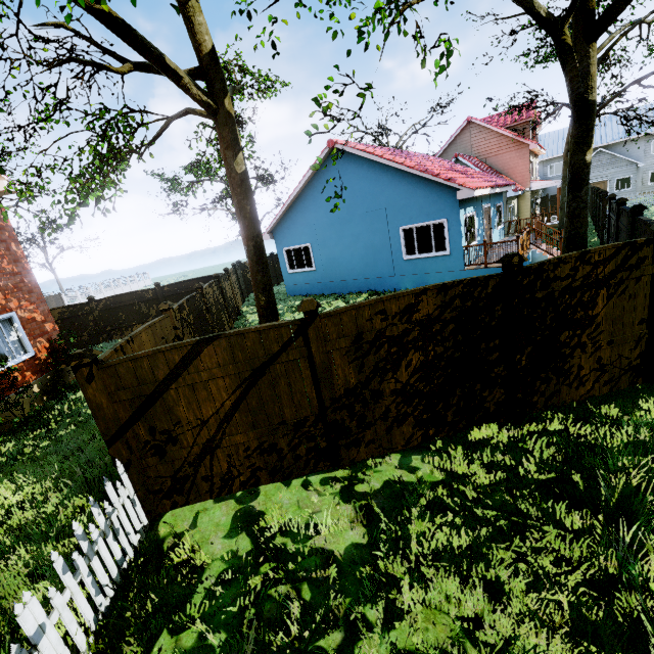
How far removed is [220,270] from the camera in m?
67.5

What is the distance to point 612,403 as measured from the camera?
5137 mm

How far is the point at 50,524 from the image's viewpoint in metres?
4.75

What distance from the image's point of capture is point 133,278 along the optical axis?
6662cm

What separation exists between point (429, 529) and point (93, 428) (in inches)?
289

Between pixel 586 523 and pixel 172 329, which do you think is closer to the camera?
pixel 586 523

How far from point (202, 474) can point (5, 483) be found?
444 centimetres

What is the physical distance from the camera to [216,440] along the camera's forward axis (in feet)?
14.9

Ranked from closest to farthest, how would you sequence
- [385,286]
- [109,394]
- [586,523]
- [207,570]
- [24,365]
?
[586,523] → [207,570] → [109,394] → [24,365] → [385,286]

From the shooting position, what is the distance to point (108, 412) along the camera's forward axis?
4.08m

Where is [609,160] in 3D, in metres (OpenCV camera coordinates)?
(29.81, -17.52, 34.50)

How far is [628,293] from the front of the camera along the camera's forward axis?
492 centimetres

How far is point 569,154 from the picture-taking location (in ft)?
26.0

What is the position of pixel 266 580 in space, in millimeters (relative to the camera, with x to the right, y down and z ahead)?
(-636, 2654, 3418)

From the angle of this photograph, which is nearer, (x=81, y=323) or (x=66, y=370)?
(x=66, y=370)

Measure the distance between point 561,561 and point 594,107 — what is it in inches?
363

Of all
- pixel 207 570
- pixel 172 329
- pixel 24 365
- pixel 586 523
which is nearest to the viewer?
pixel 586 523

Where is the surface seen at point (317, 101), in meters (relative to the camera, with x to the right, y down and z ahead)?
(-0.15, -3.53, 5.12)

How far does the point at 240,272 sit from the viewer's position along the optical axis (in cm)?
2230

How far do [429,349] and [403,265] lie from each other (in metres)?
10.6

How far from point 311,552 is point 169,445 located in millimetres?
2313

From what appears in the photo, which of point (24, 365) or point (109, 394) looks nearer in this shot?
point (109, 394)

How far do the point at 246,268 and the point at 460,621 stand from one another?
2238 centimetres
